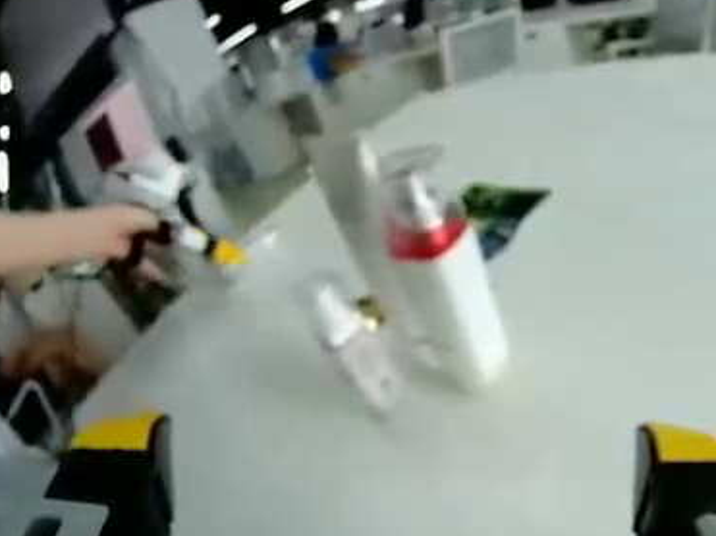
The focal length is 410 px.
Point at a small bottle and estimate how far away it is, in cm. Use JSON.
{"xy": [433, 245], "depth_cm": 20.9}
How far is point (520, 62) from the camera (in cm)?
186.3
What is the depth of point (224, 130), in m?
3.979
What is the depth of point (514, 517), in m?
0.179
